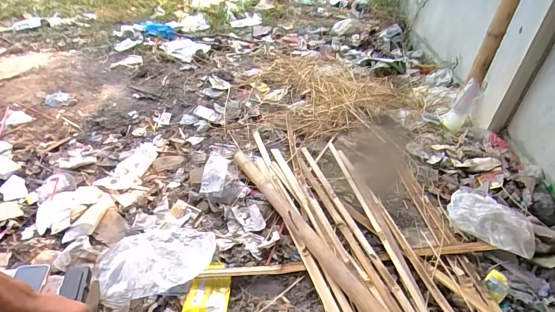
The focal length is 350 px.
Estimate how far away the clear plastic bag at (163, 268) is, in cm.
88.7
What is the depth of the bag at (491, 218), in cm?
102.8
